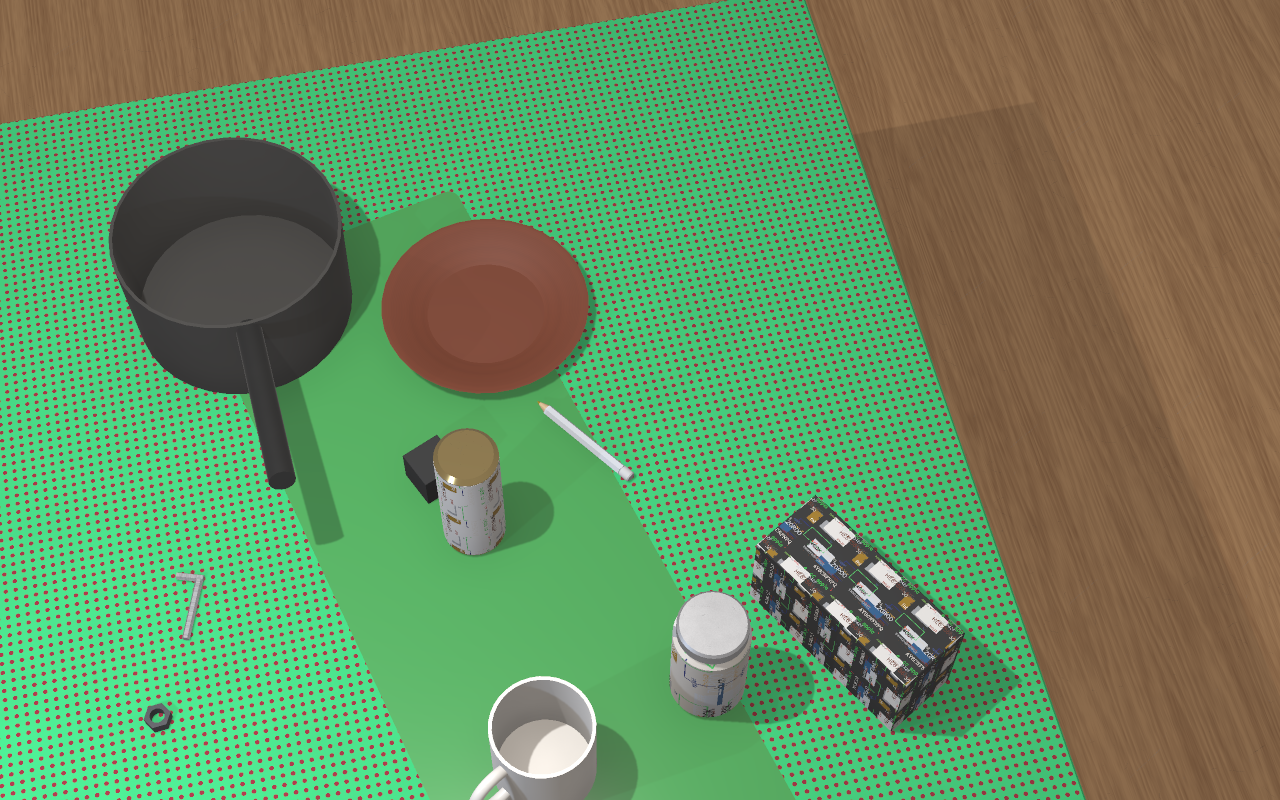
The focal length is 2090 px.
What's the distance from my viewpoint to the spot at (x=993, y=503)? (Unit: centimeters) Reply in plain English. Close to 279 cm.
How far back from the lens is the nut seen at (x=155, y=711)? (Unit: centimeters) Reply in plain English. Close to 170 cm.
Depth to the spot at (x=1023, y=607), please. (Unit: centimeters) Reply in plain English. 271 cm, roughly.
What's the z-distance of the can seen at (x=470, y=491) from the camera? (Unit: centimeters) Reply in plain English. Close to 168 cm.
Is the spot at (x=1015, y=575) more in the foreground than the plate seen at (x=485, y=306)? no
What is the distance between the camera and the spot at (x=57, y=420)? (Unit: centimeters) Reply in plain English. Roughly 184 cm from the viewpoint.
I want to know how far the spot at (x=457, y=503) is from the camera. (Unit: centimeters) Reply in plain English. Its depth is about 170 cm.
